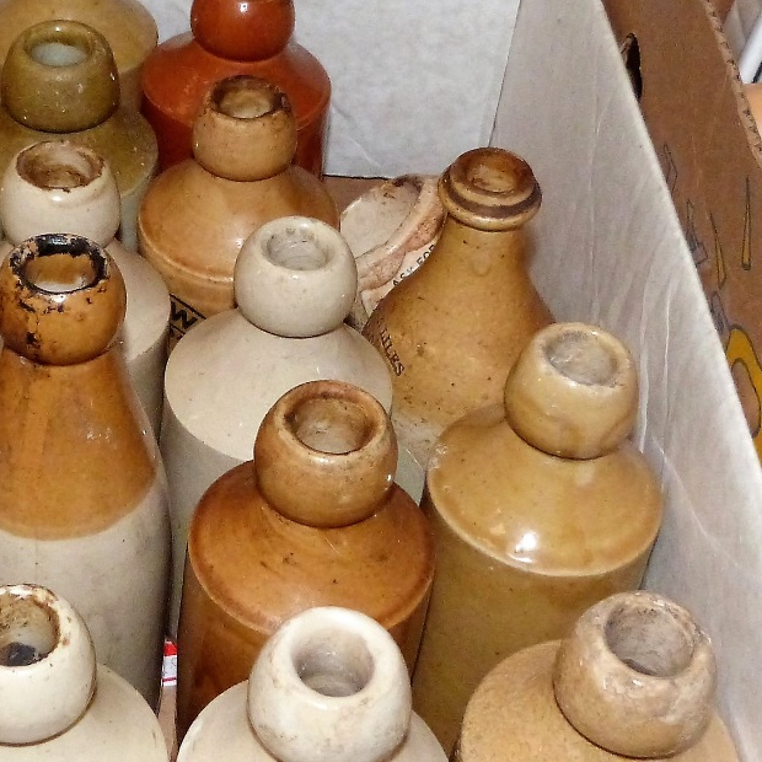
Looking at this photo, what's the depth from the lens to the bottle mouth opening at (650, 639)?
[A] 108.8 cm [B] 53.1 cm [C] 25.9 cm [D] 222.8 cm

[B]

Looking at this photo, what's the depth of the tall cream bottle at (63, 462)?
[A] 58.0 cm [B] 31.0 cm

[A]

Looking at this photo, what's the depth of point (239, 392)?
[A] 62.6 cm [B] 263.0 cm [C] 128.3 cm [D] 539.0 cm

[A]

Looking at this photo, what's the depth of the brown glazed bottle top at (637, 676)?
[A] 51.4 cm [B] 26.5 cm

[A]

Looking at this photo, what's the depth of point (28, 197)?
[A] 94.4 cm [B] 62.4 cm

[B]

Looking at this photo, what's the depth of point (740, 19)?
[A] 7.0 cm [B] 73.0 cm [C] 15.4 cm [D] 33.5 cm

[B]

